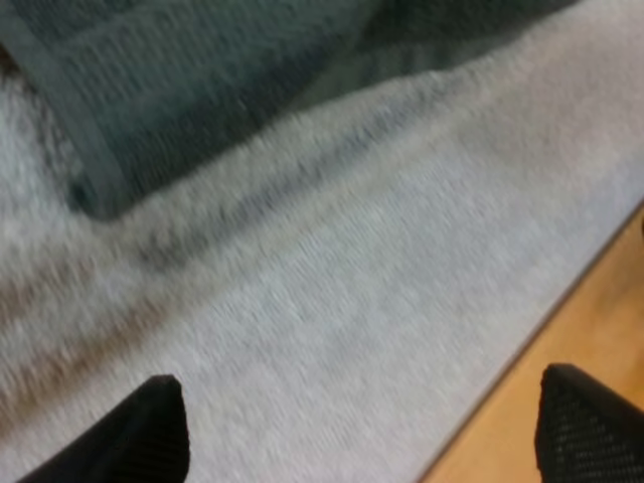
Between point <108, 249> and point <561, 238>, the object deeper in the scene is point <561, 238>.
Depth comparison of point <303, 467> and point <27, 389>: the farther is point <303, 467>.
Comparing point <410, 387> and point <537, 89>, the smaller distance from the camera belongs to point <410, 387>.
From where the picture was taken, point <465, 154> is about 30.2 centimeters away.
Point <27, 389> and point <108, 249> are 4.5 centimeters apart.
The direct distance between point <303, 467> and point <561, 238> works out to 21.6 centimeters.
